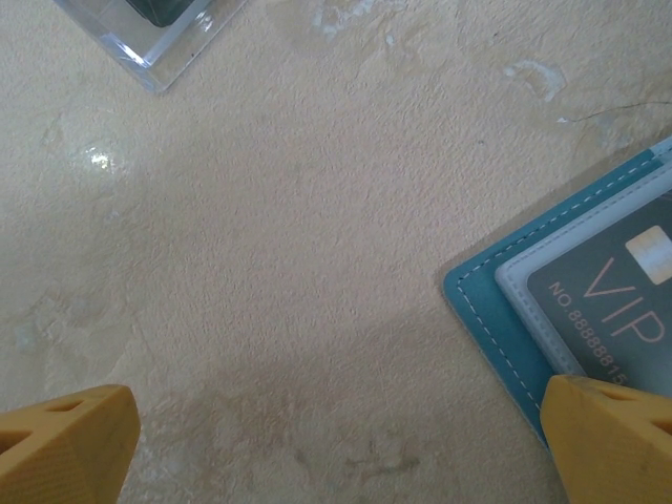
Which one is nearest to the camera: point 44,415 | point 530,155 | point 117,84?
point 44,415

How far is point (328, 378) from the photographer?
107mm

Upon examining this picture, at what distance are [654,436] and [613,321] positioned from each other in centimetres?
3.1

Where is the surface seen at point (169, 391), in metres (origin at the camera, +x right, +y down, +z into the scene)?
(-0.045, 0.040, 0.113)

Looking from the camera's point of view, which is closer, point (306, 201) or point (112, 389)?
point (112, 389)

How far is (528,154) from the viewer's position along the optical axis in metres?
0.104

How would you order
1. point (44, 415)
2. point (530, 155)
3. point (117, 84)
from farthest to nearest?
1. point (117, 84)
2. point (530, 155)
3. point (44, 415)

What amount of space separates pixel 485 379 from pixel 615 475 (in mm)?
32

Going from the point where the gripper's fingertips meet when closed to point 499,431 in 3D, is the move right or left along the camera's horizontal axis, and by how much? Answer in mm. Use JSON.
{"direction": "right", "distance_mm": 40}

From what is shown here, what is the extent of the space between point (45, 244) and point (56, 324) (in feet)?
0.083

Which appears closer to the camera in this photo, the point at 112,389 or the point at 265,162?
the point at 112,389

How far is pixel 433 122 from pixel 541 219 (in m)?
0.037

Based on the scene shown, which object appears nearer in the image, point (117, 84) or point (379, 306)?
point (379, 306)

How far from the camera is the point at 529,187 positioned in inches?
4.07

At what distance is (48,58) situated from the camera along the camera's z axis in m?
0.133

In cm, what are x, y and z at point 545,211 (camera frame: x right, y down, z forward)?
(5.3, -0.9, 10.1)

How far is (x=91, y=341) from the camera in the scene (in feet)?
0.391

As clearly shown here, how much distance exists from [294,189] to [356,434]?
67mm

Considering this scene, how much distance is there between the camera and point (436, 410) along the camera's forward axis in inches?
3.99

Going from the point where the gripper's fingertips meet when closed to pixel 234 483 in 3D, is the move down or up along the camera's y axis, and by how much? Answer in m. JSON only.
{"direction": "down", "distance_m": 0.028}

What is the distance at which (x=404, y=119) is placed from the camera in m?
0.111

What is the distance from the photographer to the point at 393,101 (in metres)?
0.112

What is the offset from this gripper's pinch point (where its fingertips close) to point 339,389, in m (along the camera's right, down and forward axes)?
(0.001, 0.002, 0.012)

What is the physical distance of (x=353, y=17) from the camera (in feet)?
0.383

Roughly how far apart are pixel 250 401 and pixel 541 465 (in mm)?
73

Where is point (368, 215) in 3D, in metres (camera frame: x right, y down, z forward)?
(0.010, -0.009, 0.110)

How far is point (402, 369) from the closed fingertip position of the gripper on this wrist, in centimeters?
2.0
